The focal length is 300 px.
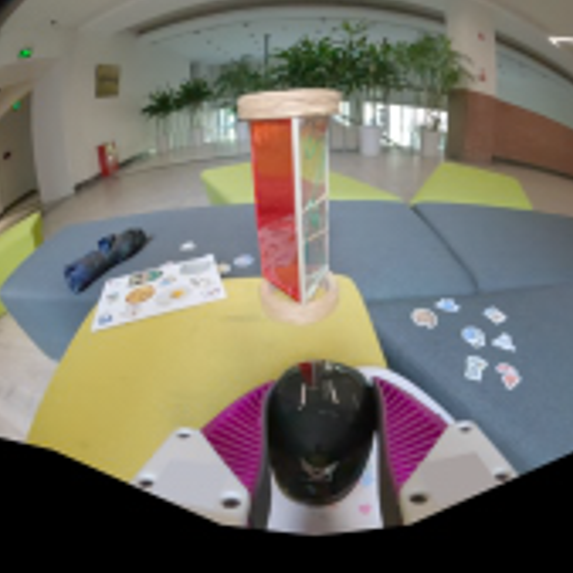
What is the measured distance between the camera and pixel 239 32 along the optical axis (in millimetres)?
4767

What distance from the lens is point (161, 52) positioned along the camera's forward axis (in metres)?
4.836

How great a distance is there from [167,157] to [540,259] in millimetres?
5727

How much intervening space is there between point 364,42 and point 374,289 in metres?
4.188

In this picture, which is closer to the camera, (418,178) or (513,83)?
(418,178)

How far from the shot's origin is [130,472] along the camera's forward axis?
192mm

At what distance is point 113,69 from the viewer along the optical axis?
367.3 centimetres

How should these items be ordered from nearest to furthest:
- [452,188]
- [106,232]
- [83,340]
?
1. [83,340]
2. [106,232]
3. [452,188]

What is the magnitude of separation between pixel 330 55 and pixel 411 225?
3483mm

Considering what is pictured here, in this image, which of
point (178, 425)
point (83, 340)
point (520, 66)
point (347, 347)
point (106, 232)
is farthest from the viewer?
point (520, 66)

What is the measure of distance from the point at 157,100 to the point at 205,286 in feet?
22.144

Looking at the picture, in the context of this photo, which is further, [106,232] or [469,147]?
[469,147]

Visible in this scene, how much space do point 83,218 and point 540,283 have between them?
3.458 meters

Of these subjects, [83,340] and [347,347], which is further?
[83,340]

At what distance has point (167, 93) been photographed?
5.068 meters

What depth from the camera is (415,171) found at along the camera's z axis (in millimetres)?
2930

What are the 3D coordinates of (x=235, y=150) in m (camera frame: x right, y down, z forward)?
(-0.909, -2.279, 4.631)

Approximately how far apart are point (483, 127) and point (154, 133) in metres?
6.537

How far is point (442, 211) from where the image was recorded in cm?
77.0

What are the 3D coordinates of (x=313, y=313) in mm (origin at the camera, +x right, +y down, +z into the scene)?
(31, 32, 347)

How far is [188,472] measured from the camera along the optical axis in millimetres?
78

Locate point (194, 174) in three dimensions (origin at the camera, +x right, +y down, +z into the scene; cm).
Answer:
(-117.9, -137.8, 342.5)

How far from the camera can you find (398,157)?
3.628 m
